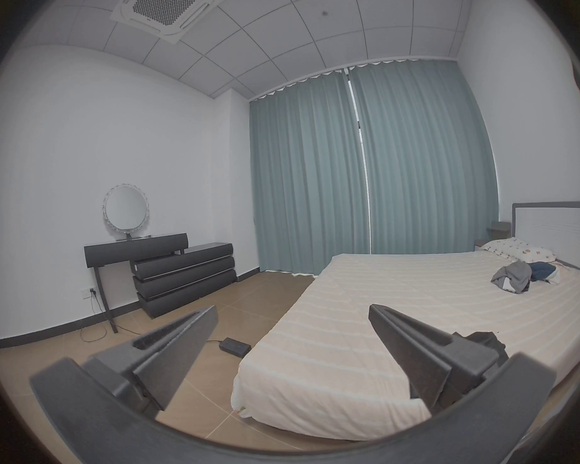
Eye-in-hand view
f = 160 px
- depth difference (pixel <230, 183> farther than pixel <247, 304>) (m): 0.5
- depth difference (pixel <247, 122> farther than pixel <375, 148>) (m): 0.7
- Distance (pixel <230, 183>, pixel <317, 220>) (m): 1.2
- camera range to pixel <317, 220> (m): 2.0
